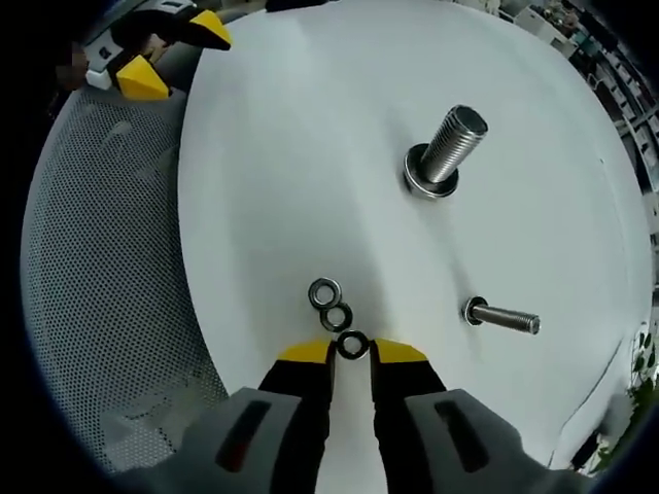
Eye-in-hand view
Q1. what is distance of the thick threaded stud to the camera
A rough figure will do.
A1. 85 millimeters.

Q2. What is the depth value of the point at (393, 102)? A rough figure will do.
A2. 146 millimeters.

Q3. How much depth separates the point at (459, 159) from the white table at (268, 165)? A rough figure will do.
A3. 49 millimeters.

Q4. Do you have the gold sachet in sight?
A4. No.

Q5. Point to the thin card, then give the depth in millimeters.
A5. I don't see the thin card anywhere in the frame.

